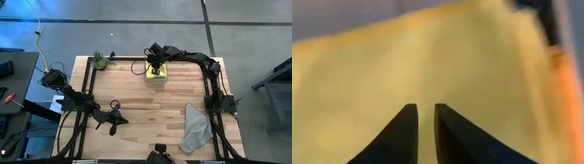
Distance from the fingertips to the yellow towel at x=382, y=85: 2.8 inches.
